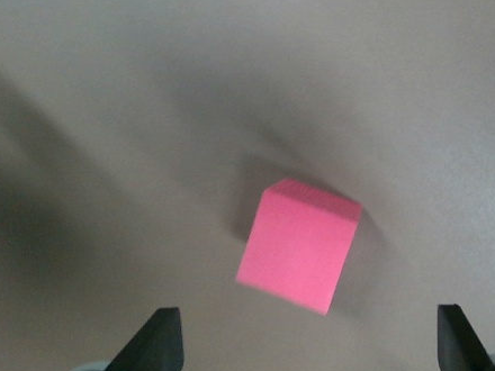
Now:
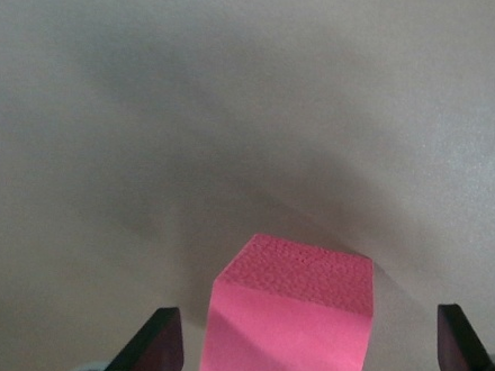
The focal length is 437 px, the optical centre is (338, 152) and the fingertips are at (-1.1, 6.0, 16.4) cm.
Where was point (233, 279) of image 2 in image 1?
[275, 191]
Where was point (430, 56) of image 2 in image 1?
[414, 74]
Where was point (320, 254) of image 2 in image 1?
[327, 195]
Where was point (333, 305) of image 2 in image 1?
[333, 214]
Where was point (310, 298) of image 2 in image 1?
[320, 208]
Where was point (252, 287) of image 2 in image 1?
[286, 197]
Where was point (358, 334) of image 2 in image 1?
[347, 230]
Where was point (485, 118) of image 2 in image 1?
[447, 118]
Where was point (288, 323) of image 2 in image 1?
[305, 220]
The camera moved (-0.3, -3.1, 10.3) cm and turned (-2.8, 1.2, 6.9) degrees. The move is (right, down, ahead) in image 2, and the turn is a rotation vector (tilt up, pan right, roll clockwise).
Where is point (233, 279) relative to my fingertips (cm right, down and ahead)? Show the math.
Same point in image 1: (275, 191)
Lens distortion: small
With the camera's turn undone = (275, 191) rotated by (2.8, -1.2, -6.9) degrees = (270, 178)
Parallax in y = 178 - 279 = -101 px
Pixels from centre = 178 - 152 = 26 px
Depth = (focal length · move down - pixels from centre · move ahead) / parallax = (437 · (-3.1) - 26 · 10.3) / (-101) = (-1354.7 - 267.8) / (-101) = -1622.5 / (-101) = 16.1 cm
Right of the camera = (x - centre x) · depth / focal length = (233 - 338) · 16.1 / 437 = -3.9 cm
Down from the camera = (y - centre y) · depth / focal length = (279 - 152) · 16.1 / 437 = 4.7 cm
Offset = (right, down, depth) - fingertips = (-3.9, 4.7, 16.1) - (-1.1, 6.0, 16.4) = (-2.8, -1.3, -0.3) cm
Is that point where the fingertips would close? maybe
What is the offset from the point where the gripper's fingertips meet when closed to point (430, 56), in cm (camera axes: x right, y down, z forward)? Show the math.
Same point in image 1: (414, 74)
Lens distortion: small
With the camera's turn undone = (414, 74) rotated by (2.8, -1.2, -6.9) degrees = (394, 44)
Parallax in x = 394 - 430 = -36 px
Pixels from centre = 394 - 338 = 56 px
Depth = (focal length · move right - pixels from centre · move ahead) / parallax = (437 · (-0.3) - 56 · 10.3) / (-36) = (-131.1 - 576.8) / (-36) = -707.9 / (-36) = 19.7 cm
Right of the camera = (x - centre x) · depth / focal length = (430 - 338) · 19.7 / 437 = 4.1 cm
Down from the camera = (y - centre y) · depth / focal length = (56 - 152) · 19.7 / 437 = -4.3 cm
Offset = (right, down, depth) - fingertips = (4.1, -4.3, 19.7) - (-1.1, 6.0, 16.4) = (5.2, -10.3, 3.3) cm
Is that point where the fingertips would close? no
